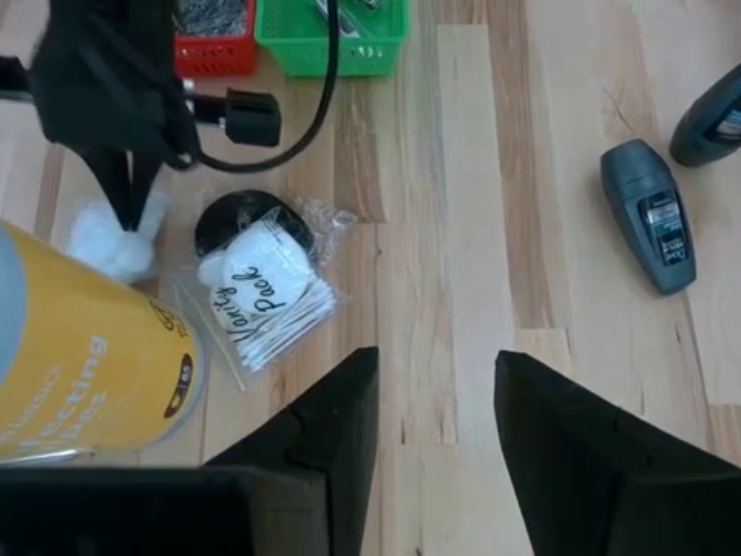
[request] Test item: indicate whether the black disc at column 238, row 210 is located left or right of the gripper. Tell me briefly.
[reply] To center on the black disc at column 238, row 210, the arm must translate left.
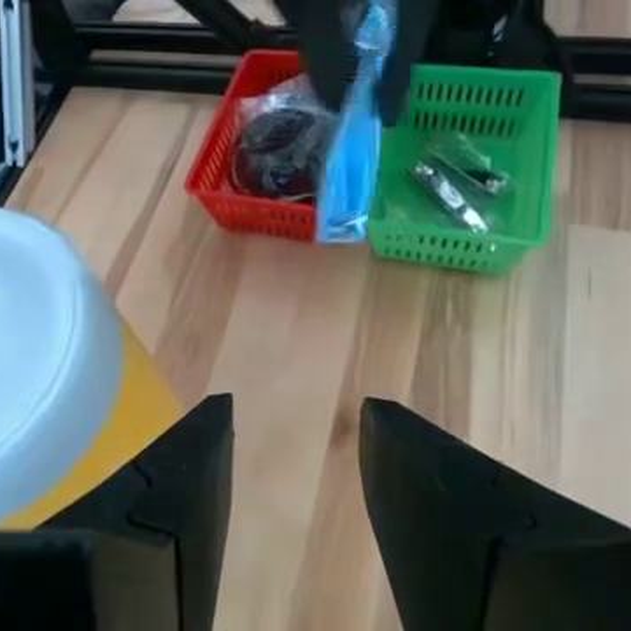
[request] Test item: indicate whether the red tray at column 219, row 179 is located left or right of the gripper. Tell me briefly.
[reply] To center on the red tray at column 219, row 179, the arm must translate left.
